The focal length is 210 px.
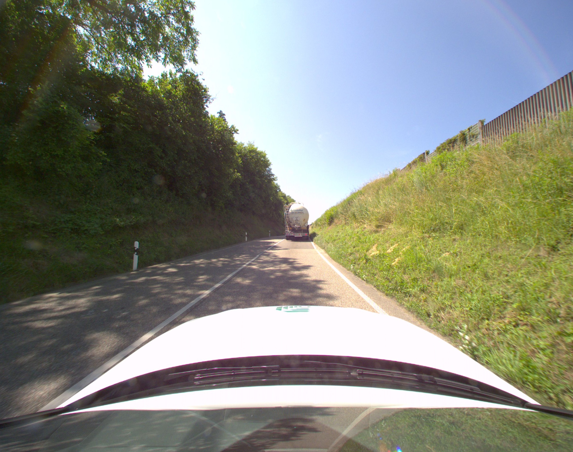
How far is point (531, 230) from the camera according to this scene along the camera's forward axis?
3948mm

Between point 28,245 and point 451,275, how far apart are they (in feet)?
34.5

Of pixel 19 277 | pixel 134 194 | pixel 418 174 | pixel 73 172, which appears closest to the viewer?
pixel 19 277

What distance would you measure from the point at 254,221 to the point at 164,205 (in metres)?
21.4

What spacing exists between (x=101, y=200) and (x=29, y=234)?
10.6 feet

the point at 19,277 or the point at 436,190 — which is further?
the point at 436,190

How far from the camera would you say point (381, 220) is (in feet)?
31.2

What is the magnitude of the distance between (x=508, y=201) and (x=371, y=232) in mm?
4981

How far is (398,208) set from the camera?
884 cm

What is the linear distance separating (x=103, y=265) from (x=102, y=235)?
5.49ft

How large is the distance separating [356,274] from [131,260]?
834cm

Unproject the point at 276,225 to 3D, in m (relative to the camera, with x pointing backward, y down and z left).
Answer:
(-53.56, 0.10, 3.40)

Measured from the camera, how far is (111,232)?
28.6 ft

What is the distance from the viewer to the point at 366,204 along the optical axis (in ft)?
36.2

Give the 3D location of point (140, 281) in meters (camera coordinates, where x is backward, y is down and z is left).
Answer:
(-5.86, 1.55, 4.10)

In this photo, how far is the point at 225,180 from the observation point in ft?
77.1

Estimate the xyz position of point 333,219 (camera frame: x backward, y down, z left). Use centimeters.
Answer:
(-1936, -51, -383)

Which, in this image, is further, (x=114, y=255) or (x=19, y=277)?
(x=114, y=255)

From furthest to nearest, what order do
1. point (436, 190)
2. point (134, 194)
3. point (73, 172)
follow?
1. point (134, 194)
2. point (73, 172)
3. point (436, 190)

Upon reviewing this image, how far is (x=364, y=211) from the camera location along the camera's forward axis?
11042 millimetres

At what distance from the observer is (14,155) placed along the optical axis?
690 cm

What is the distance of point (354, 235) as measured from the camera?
10439 mm

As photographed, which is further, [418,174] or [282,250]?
[282,250]
